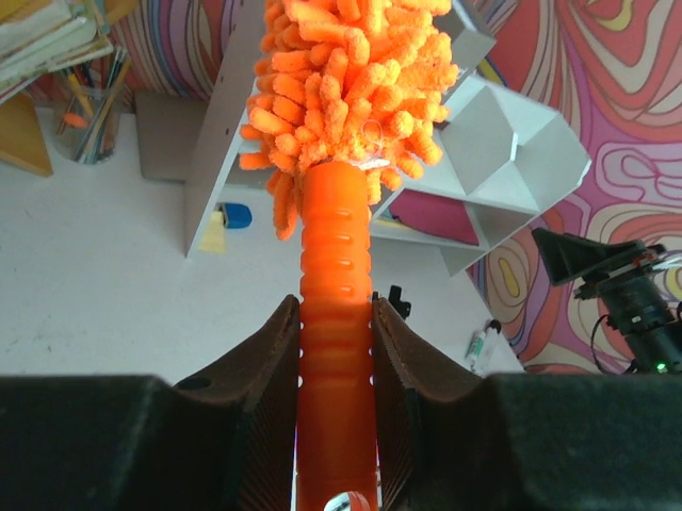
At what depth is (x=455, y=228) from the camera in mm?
799

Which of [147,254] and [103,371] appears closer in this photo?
[103,371]

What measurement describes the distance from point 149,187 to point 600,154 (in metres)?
0.806

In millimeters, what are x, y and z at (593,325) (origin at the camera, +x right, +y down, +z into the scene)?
(502, 140, 828)

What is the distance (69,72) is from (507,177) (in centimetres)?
70.2

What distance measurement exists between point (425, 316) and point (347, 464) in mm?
736

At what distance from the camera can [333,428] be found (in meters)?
0.116

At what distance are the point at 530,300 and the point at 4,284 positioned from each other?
36.87 inches

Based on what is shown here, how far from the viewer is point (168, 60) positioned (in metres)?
0.746

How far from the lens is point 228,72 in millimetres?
500

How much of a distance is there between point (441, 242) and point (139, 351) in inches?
20.76

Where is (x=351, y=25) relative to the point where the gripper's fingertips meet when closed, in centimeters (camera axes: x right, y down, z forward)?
(0.5, -10.4, 0.6)

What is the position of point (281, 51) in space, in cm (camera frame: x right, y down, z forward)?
(-2.4, -8.2, 16.8)

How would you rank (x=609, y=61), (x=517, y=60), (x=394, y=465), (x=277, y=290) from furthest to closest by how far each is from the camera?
(x=517, y=60)
(x=609, y=61)
(x=277, y=290)
(x=394, y=465)

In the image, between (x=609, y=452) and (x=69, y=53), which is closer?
(x=609, y=452)

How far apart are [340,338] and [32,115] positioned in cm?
72.9

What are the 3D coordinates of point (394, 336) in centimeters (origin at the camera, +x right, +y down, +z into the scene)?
(1.3, 2.0, 10.3)

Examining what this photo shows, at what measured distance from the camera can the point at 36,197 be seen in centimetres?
58.2

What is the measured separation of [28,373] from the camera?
0.473m

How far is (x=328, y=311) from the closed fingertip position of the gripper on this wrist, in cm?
1.9

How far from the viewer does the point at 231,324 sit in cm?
62.4

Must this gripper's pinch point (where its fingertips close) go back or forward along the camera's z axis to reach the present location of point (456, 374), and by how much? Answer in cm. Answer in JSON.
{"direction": "back", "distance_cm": 7.0}

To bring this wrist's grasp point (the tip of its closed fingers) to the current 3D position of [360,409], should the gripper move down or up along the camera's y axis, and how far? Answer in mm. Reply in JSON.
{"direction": "down", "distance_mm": 26}

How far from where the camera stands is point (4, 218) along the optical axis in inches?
21.55

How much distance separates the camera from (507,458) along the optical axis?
0.121ft

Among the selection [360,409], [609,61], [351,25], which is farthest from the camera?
[609,61]

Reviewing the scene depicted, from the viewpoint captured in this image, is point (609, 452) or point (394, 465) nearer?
point (609, 452)
